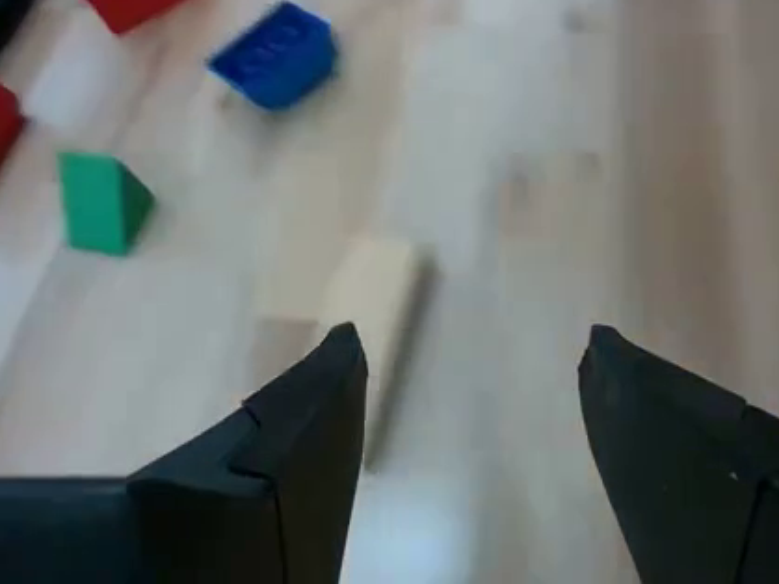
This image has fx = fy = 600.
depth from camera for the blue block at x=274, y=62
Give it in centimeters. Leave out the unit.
25.2
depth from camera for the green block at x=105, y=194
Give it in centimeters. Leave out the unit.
23.3
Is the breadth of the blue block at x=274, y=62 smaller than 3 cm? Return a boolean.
false
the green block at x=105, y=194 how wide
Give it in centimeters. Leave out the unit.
3.3
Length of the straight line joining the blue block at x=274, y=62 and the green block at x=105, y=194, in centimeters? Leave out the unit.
8.6
